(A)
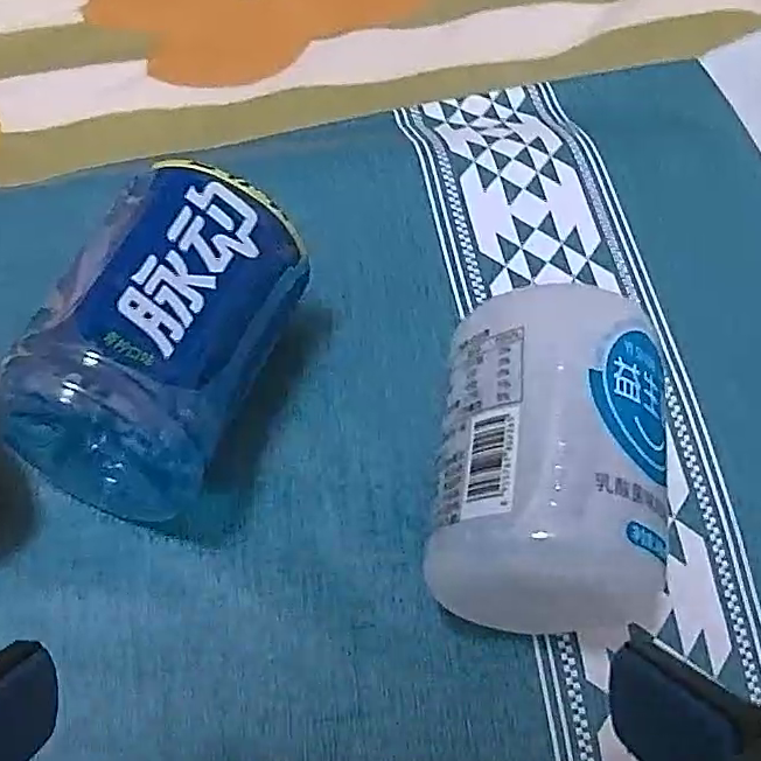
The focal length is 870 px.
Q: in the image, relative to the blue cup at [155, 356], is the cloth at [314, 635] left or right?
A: right
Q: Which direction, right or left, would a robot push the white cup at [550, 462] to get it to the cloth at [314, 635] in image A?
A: left
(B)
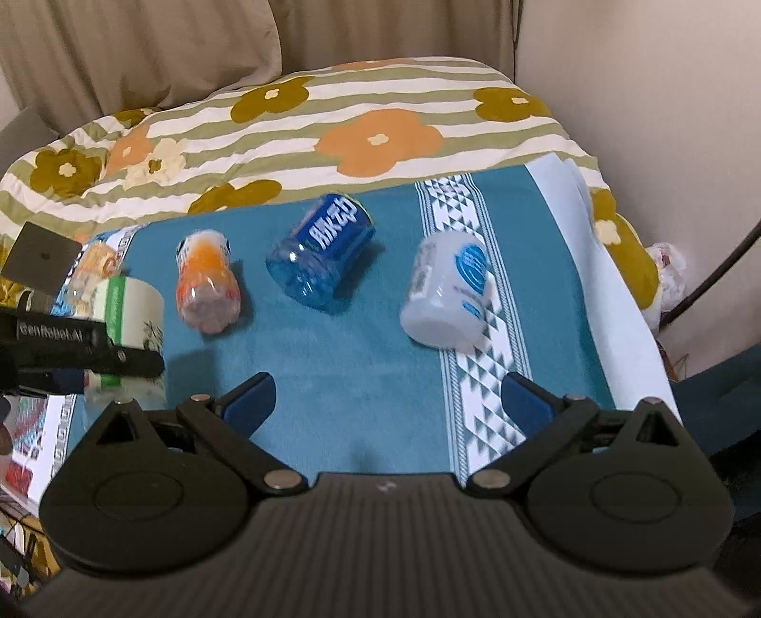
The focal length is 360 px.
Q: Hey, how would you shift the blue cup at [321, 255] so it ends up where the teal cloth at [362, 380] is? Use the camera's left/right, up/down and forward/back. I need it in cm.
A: 3.1 centimetres right, 9.7 centimetres down, 0.4 centimetres back
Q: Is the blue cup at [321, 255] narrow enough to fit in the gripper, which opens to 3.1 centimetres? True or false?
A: false
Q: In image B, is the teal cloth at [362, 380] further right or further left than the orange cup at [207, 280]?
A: right
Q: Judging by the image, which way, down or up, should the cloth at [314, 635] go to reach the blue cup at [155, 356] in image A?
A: up
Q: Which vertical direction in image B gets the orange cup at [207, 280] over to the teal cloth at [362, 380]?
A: down
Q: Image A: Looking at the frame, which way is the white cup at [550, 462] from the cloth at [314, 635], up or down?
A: up
